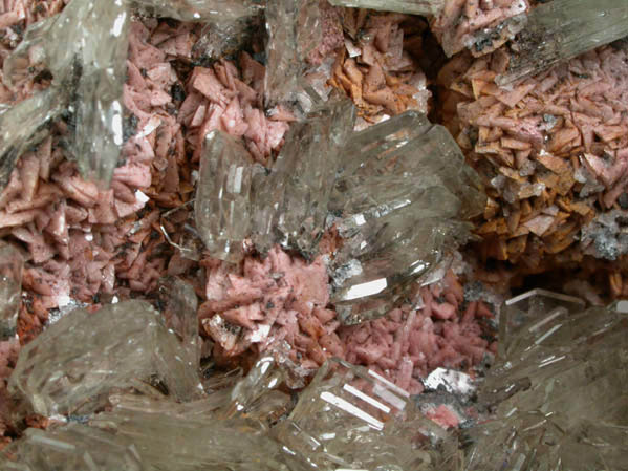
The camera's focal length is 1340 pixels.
the bladed barite crystal at x=99, y=360 camera range = 0.084 metres
the crystal cluster at x=555, y=388 depth from viewpoint = 0.091 metres
depth of the surface at x=435, y=168 = 0.093 metres
the barite crystal at x=396, y=212 distance to camera = 0.092 metres
the surface at x=98, y=291 depth (from camera) = 0.089 metres
the surface at x=236, y=193 distance from lens = 0.087 metres
